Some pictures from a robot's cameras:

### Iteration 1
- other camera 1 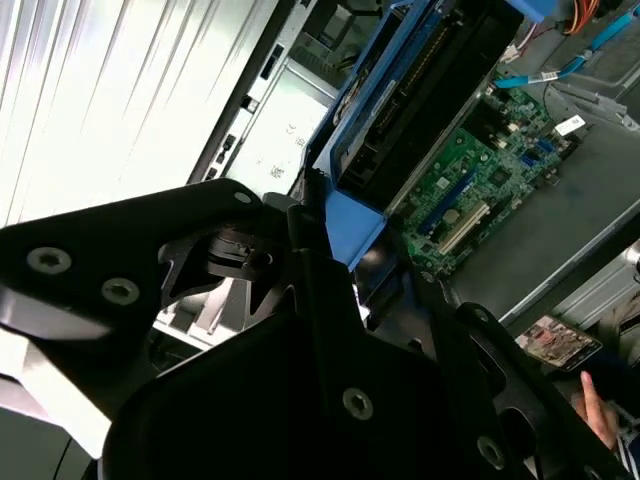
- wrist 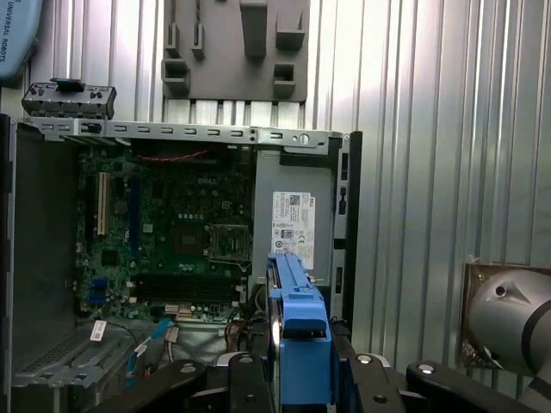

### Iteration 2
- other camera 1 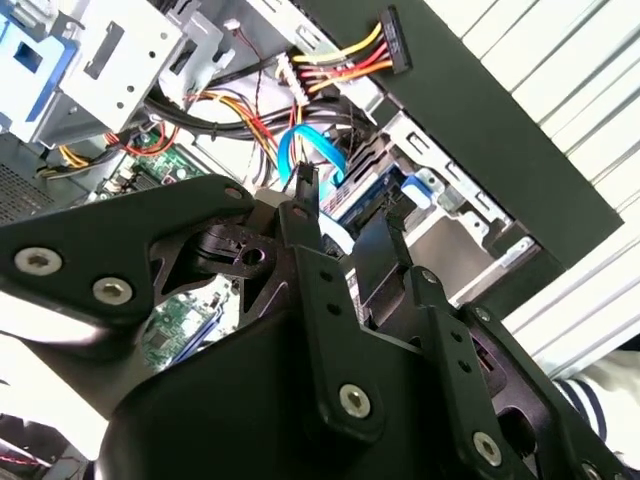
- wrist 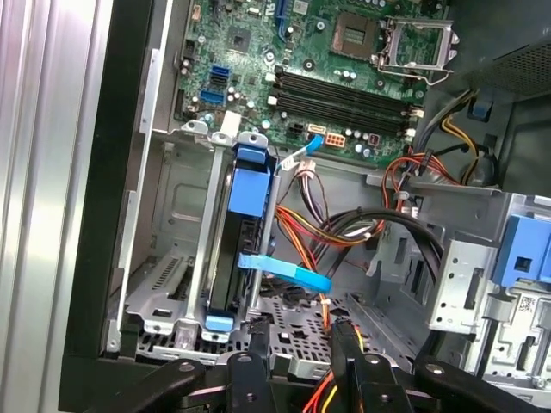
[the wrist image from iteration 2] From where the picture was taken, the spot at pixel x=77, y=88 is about 12.9 inches away.
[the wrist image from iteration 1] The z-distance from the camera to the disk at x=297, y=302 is 5.7 inches.
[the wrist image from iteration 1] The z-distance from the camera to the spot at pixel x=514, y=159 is 20.1 inches.
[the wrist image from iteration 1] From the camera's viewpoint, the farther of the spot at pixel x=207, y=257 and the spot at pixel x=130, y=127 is the spot at pixel x=207, y=257.
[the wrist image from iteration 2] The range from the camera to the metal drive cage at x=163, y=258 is 12.9 inches.
